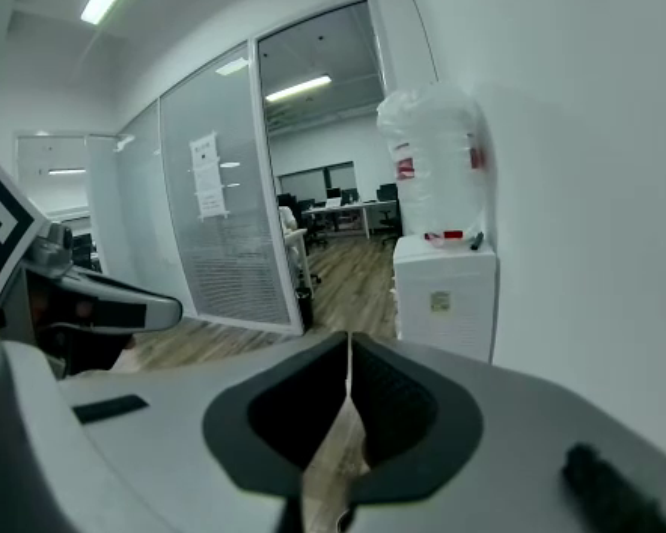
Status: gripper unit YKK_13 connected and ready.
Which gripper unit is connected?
YKK_13
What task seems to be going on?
No clear task is visible; the gripper is just held over a pale surface in an office.
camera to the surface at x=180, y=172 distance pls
1.79 metres.
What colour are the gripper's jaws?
Black
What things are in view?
A dark gripper, a white surface, a white box with a plastic-wrapped bundle on it, glass partitions, and office desks and chairs.
